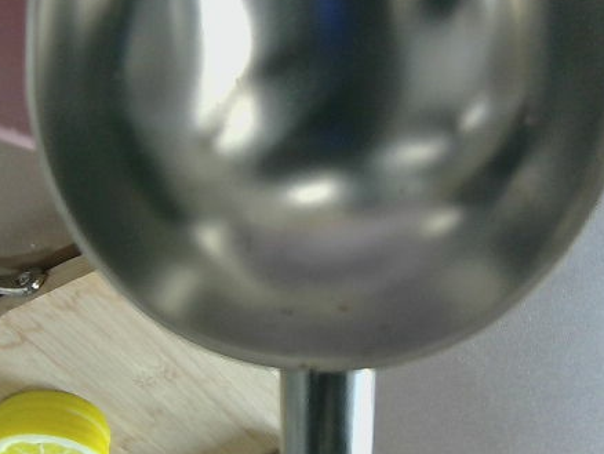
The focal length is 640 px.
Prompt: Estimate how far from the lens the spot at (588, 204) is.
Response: 12.3 cm

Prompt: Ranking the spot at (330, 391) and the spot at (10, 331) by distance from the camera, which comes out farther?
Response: The spot at (10, 331)

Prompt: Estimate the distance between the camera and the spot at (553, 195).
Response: 11.1 cm

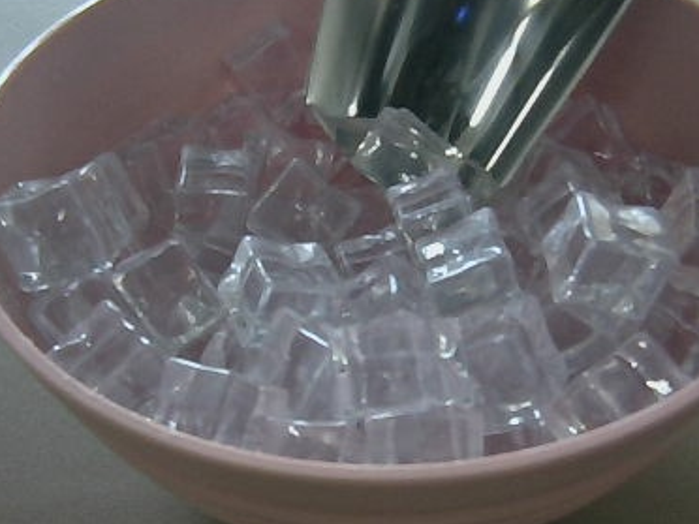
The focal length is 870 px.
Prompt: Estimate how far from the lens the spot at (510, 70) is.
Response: 25.3 cm

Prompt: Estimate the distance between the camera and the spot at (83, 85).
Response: 24.8 cm

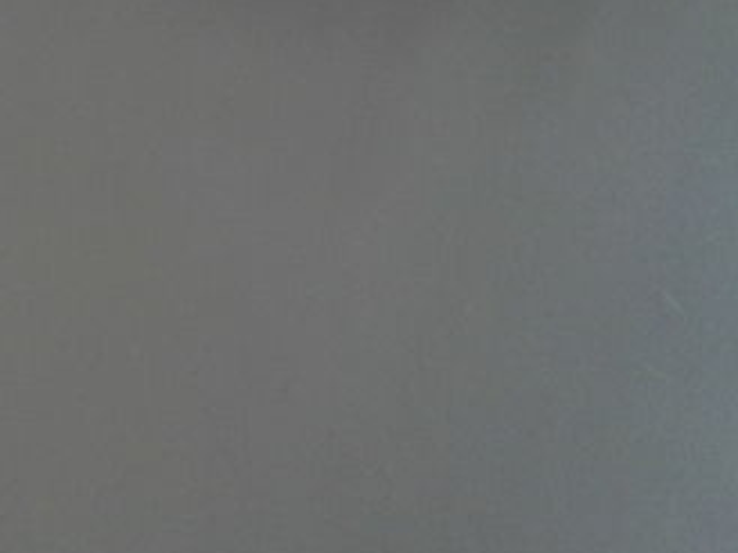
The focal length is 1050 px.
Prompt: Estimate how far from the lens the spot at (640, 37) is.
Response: 42.4 cm

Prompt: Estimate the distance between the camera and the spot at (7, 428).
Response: 36.6 cm

